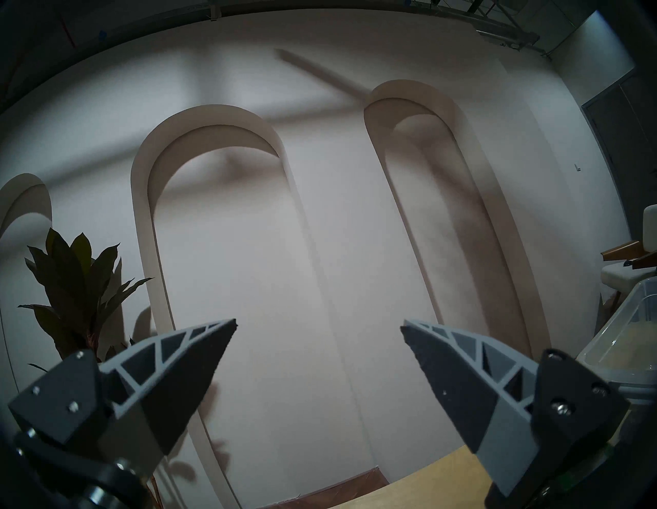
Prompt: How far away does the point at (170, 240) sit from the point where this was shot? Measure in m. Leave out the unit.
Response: 1.28

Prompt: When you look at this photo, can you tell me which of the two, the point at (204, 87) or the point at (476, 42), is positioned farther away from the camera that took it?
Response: point at (476, 42)

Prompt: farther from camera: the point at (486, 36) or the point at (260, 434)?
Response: point at (486, 36)

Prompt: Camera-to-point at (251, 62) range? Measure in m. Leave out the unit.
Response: 1.37

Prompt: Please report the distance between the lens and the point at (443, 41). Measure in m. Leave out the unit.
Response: 1.73

